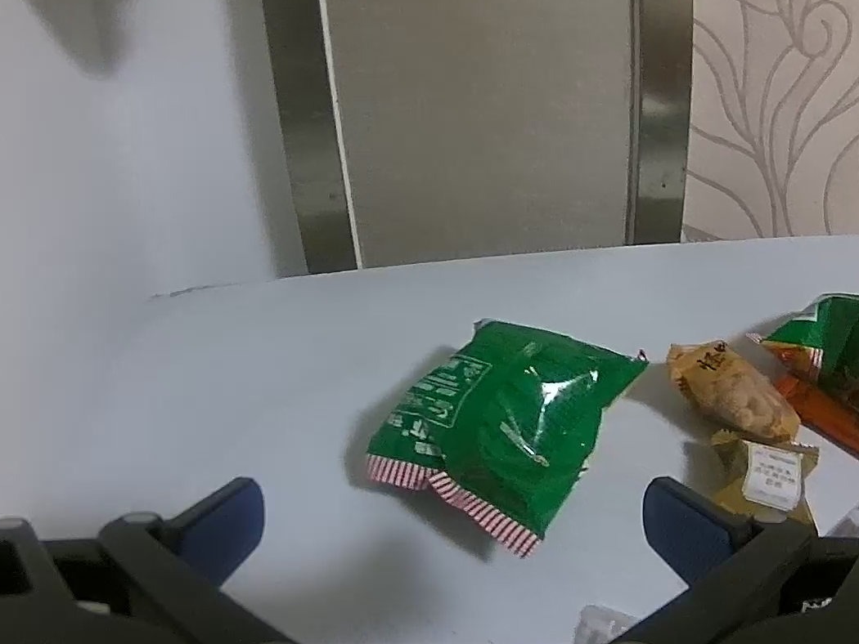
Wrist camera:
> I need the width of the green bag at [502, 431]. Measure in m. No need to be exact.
0.09 m
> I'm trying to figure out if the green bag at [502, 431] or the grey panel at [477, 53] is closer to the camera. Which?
the green bag
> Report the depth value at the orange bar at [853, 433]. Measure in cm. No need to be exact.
29 cm
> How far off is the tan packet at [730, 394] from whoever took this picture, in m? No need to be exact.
0.30 m
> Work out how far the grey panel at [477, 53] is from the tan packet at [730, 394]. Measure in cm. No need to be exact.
37 cm
